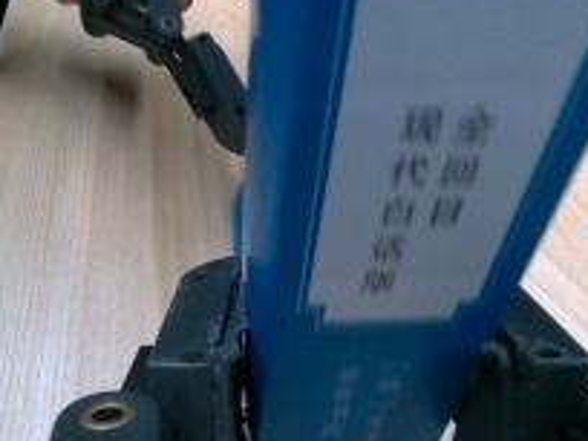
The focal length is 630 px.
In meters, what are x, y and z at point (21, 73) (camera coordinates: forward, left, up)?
(0.328, 0.141, 0.076)

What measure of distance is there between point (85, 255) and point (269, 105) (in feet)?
0.65

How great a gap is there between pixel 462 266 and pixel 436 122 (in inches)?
0.73

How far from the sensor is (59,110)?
30.7 centimetres

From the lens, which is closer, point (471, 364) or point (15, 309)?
point (471, 364)

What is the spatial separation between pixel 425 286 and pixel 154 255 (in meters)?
0.19

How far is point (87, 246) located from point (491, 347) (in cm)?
19.3

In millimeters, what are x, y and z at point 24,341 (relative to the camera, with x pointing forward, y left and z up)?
(204, 89, -40)

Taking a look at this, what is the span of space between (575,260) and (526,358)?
21.7 centimetres

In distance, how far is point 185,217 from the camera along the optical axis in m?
0.26

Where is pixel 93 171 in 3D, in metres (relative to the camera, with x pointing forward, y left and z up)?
(0.275, 0.088, 0.021)

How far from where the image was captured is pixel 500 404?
0.249 ft

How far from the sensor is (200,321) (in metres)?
0.08

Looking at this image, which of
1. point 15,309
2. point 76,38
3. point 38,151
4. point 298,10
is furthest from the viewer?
point 76,38

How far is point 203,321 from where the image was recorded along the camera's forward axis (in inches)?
3.22

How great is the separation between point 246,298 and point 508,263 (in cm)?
3.6

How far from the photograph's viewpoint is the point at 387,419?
80 millimetres

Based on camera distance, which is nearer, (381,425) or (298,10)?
(298,10)

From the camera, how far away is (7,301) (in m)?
0.22

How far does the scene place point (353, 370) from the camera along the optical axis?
0.07 m

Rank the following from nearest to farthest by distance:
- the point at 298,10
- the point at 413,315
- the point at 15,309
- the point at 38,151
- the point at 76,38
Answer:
the point at 298,10 < the point at 413,315 < the point at 15,309 < the point at 38,151 < the point at 76,38

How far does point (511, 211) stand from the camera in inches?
2.40

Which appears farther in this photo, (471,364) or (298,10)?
(471,364)
